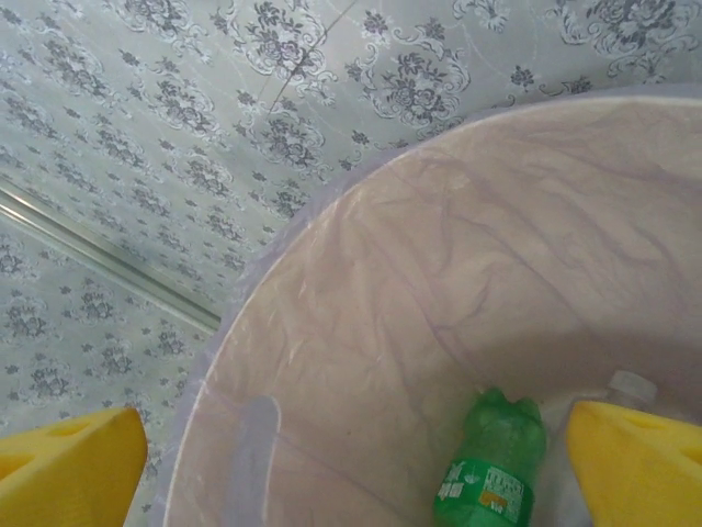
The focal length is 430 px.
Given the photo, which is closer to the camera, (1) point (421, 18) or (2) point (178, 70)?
(1) point (421, 18)

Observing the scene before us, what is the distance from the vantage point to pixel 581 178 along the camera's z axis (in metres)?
0.19

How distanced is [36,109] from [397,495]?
0.45 meters

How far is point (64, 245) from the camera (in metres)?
0.59

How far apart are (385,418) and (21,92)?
411 millimetres

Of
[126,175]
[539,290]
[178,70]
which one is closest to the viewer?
[539,290]

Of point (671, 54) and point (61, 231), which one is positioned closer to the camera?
point (671, 54)

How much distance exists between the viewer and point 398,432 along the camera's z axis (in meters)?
0.31

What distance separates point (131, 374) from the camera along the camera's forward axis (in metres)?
0.65

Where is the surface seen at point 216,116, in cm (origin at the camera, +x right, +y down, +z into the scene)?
(-10.5, -11.4, 33.0)

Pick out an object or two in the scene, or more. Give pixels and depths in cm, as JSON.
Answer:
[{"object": "bin", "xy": [439, 275], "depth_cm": 27.1}, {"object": "green bottle", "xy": [494, 461], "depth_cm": 30.0}]

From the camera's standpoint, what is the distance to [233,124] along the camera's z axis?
333 millimetres

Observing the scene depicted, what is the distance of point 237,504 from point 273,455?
32 mm

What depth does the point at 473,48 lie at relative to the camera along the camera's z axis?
0.23 metres

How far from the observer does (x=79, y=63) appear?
32.1 centimetres

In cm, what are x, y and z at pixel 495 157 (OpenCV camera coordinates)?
(6.7, -5.0, 20.1)

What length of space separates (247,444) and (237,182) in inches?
10.01

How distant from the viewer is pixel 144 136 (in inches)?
14.89
